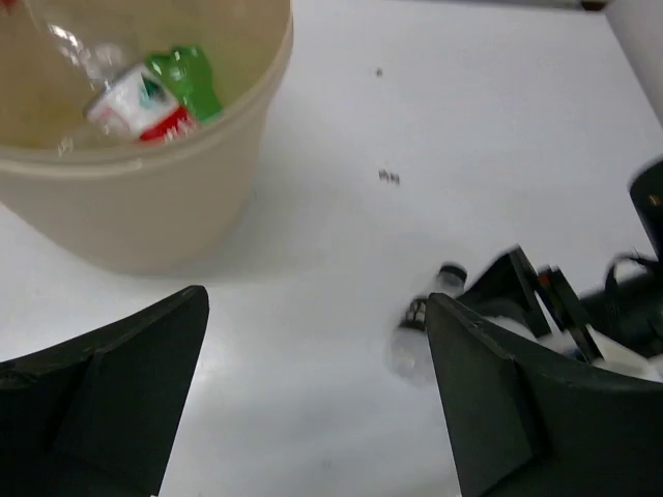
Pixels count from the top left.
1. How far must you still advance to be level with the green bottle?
~0.275 meters
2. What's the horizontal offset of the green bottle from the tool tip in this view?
Left 0.130 meters
